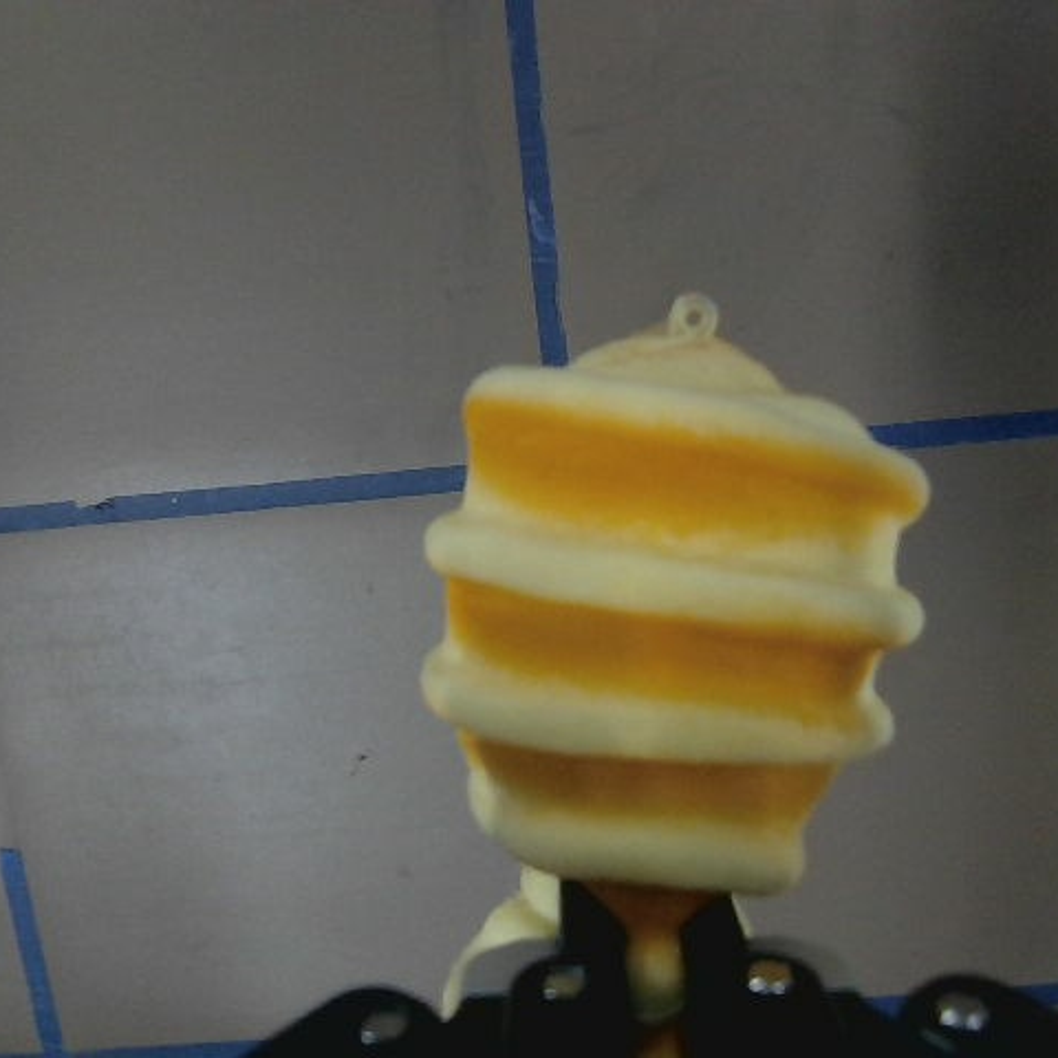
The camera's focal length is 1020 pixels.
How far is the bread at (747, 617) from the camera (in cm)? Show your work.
Real size: about 5.6 cm
Edges: (446, 609), (922, 623)
Apparent size = sqrt((922 - 446)^2 + (623 - 609)^2) = 476 px
Distance = focal length * real size / apparent size = 1020 * 5.6 / 476 = 12.0 cm
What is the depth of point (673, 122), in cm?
36.3
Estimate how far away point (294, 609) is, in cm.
40.1
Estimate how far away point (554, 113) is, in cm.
36.3
